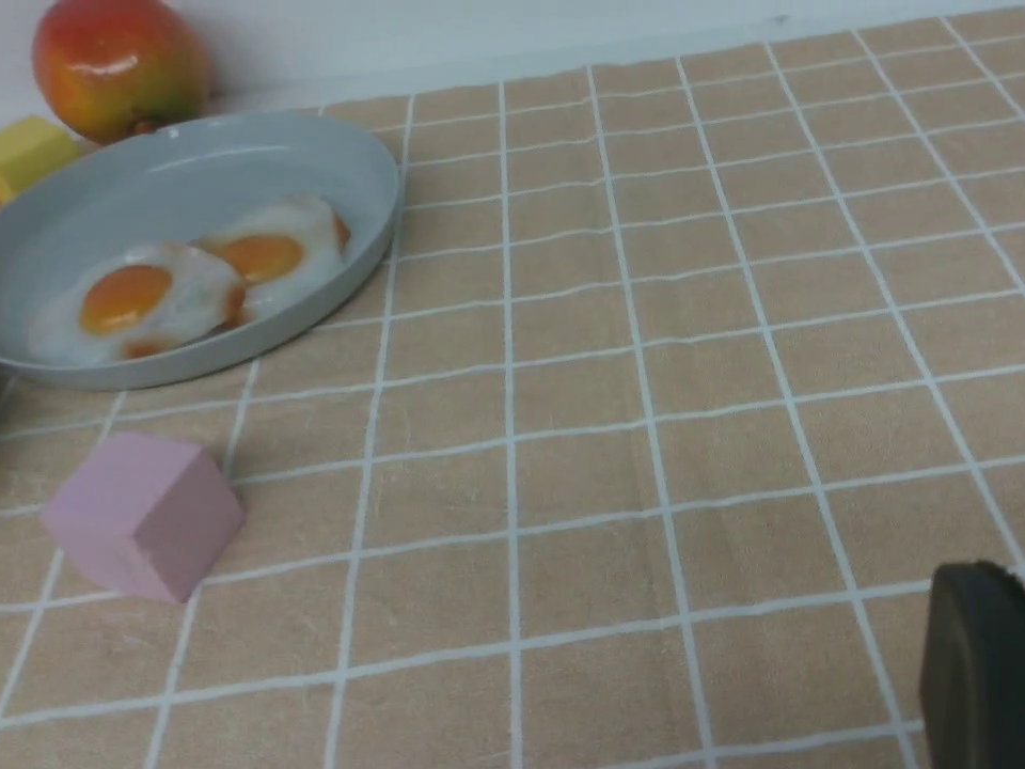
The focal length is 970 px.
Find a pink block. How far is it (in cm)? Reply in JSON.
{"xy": [145, 514], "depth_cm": 27.0}
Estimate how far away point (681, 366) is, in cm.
34.1
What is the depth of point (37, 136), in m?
0.45
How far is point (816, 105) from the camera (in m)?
0.46
